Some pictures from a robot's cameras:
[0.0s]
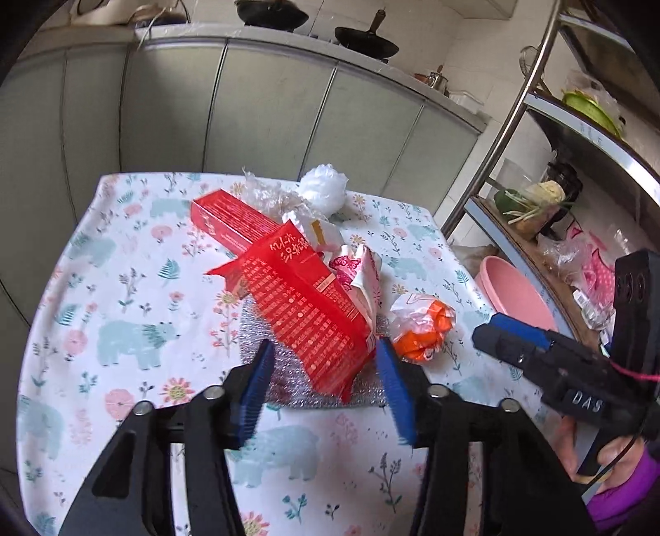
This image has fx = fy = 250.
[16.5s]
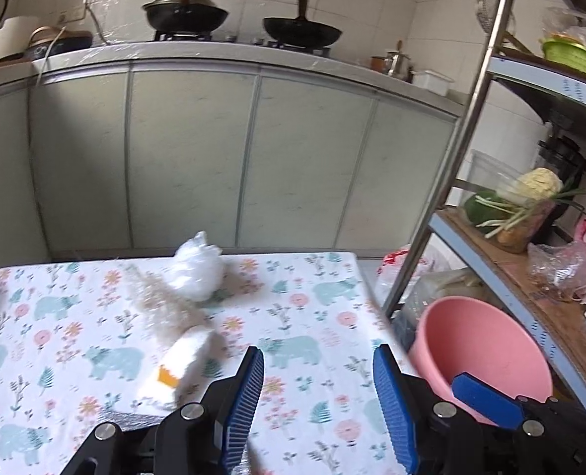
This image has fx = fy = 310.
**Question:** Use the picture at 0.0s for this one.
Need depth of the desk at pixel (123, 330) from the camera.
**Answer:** 0.136 metres

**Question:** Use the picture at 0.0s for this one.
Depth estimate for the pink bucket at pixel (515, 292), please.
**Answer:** 0.436 metres

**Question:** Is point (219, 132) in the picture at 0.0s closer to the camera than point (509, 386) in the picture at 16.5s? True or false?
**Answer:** false

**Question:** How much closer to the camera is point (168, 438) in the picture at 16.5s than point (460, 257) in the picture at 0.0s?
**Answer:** 0.610 metres

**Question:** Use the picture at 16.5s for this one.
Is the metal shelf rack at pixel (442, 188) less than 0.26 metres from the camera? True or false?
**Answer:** false

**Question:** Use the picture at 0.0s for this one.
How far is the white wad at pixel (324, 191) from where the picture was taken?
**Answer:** 0.282 metres

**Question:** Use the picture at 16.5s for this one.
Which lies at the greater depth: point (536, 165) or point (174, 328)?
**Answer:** point (536, 165)

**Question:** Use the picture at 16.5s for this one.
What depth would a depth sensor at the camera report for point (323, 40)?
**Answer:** 1.000 metres

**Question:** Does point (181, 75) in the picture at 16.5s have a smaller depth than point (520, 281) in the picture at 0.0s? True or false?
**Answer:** false

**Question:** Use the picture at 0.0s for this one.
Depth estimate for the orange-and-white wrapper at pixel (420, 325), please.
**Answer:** 0.164 metres

